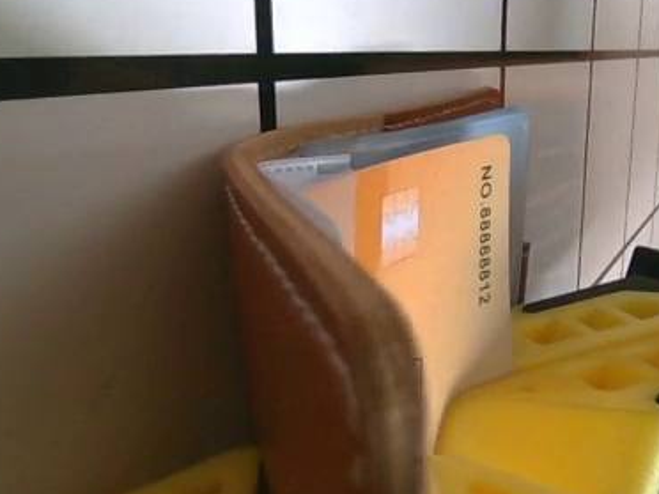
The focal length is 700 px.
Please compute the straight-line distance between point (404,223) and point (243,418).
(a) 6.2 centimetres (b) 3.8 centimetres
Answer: b
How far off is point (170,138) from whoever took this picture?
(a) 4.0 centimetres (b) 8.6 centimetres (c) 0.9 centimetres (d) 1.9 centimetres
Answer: b
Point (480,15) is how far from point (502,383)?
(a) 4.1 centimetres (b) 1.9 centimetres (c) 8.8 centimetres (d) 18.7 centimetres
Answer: c
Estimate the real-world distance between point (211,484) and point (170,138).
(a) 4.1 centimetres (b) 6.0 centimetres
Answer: a
